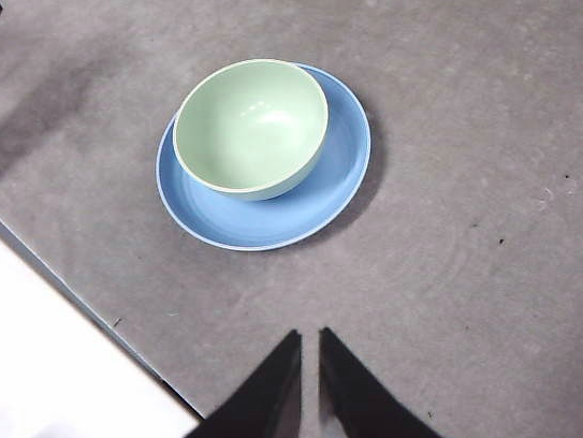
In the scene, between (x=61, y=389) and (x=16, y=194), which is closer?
(x=61, y=389)

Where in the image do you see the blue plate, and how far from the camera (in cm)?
(333,183), 43.6 cm

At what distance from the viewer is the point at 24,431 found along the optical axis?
1.311 feet

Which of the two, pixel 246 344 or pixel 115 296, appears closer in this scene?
pixel 246 344

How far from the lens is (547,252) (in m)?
0.378

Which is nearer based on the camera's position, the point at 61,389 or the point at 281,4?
the point at 61,389

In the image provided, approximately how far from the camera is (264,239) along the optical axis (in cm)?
42.0

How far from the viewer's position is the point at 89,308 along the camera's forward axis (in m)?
0.444

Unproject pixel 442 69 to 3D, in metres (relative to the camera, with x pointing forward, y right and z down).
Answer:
(0.471, 0.147, -0.146)

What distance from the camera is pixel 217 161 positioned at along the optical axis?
45.3cm

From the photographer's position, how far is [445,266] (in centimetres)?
38.9

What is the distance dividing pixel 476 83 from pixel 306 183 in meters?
0.188

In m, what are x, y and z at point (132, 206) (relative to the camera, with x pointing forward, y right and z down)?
(0.475, -0.153, -0.012)

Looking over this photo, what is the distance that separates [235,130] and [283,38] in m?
0.135

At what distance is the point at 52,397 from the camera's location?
407mm

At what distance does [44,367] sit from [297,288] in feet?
0.744

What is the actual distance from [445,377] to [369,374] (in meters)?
0.289

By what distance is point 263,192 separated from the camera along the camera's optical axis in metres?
0.397

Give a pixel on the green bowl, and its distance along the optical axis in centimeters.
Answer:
[252, 126], 46.9 centimeters
